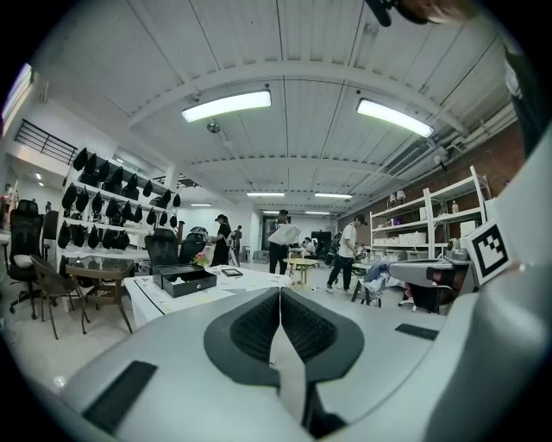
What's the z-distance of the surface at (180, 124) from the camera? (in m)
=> 1.69 m.
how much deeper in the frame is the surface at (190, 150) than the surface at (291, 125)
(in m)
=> 0.61 m.
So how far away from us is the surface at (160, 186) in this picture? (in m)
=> 1.84 m.
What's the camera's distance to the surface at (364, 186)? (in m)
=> 3.71 m.
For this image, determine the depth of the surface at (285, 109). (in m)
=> 1.56 m.
